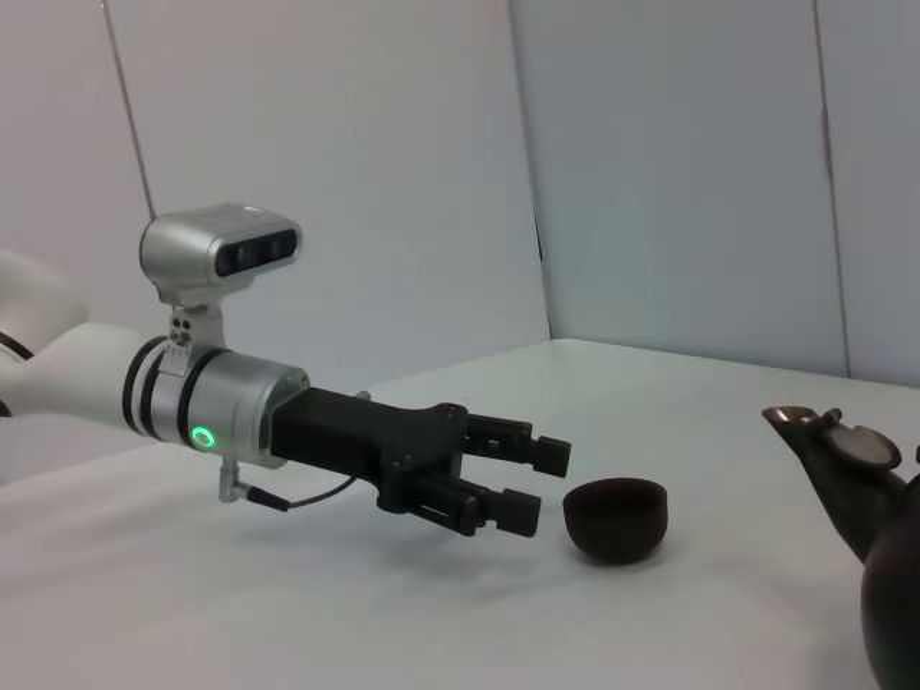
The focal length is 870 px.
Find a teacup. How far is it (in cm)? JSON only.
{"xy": [617, 519], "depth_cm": 42.4}
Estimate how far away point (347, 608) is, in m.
0.423
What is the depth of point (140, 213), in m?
0.754
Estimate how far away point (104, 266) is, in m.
0.745
